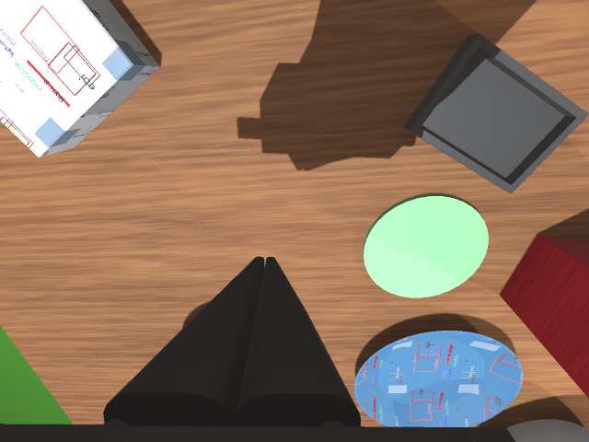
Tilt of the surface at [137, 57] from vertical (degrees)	0
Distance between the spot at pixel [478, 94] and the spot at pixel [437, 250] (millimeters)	102
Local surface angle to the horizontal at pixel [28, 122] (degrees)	0
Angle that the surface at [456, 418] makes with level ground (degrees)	30
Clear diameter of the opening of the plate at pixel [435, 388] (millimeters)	137
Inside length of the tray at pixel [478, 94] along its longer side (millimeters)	68
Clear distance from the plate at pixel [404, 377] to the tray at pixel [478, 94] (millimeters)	111
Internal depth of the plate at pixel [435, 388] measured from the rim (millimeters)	12
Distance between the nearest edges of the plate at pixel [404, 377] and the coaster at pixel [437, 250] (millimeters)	27
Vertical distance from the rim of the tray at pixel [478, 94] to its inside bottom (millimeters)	8
